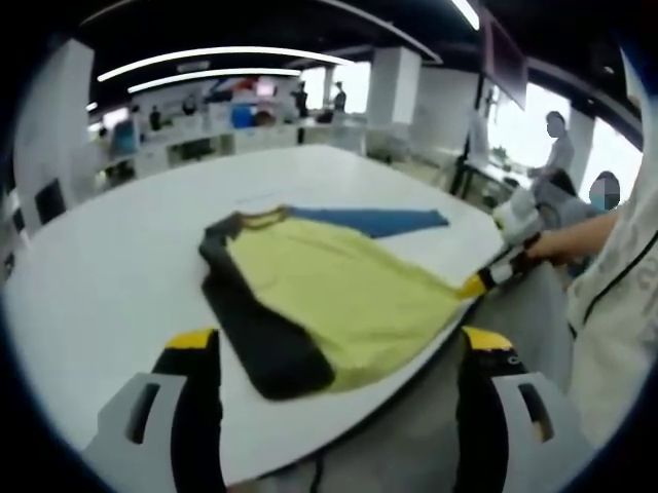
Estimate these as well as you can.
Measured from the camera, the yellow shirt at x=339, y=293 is 33.2 centimetres away.
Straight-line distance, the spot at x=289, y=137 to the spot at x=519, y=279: 264.2 centimetres.
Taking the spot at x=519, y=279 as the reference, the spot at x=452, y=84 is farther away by 322.9 centimetres.
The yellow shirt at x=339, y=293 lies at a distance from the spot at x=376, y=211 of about 31.9 centimetres.
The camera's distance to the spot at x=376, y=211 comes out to 58.7 centimetres.
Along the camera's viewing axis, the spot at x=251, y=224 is 45.8 centimetres out.
